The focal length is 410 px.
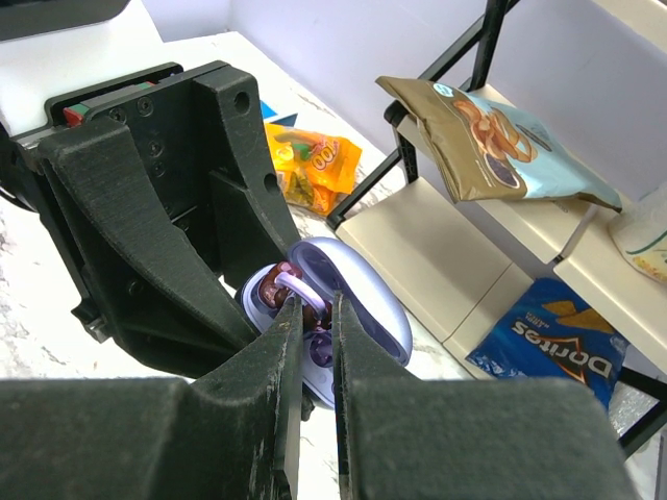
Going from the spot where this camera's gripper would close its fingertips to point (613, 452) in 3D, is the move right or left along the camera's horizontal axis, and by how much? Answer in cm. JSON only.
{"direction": "right", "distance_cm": 2.7}

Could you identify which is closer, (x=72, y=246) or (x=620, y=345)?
(x=72, y=246)

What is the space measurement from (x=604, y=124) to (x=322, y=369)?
25.30 inches

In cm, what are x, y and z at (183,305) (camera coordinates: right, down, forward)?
(-4.9, 1.7, 13.2)

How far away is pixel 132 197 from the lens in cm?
11.8

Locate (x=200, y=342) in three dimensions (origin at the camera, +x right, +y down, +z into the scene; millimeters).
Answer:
(-49, 33, 148)

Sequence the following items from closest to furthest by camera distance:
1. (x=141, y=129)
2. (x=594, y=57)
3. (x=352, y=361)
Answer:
(x=352, y=361)
(x=141, y=129)
(x=594, y=57)

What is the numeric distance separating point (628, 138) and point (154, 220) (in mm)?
684

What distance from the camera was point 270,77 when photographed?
2.754 ft

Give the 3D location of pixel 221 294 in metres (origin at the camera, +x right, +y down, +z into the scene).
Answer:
(-0.039, 0.014, 0.140)

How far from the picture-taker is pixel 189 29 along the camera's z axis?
2.744ft

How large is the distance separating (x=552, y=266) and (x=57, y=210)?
753 mm

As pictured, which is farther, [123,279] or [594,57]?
[594,57]

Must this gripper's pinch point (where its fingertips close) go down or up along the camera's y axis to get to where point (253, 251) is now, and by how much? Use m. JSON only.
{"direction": "up", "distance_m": 0.020}

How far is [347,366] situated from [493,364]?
529mm

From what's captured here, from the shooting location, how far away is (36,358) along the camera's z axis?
40.2cm

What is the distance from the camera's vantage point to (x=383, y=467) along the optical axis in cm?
3.1

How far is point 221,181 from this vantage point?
0.16 m

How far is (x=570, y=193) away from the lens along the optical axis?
44.6cm

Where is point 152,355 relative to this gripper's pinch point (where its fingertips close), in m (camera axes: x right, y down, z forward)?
(-0.068, 0.022, 0.015)

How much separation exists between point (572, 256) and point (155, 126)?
432 mm

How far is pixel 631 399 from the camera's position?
2.013ft

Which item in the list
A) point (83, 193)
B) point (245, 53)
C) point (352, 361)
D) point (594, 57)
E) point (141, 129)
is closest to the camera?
point (352, 361)

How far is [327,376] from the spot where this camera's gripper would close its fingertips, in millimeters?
26

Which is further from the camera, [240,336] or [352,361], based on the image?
[240,336]

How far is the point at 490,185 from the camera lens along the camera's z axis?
387 mm

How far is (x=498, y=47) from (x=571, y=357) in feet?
1.56
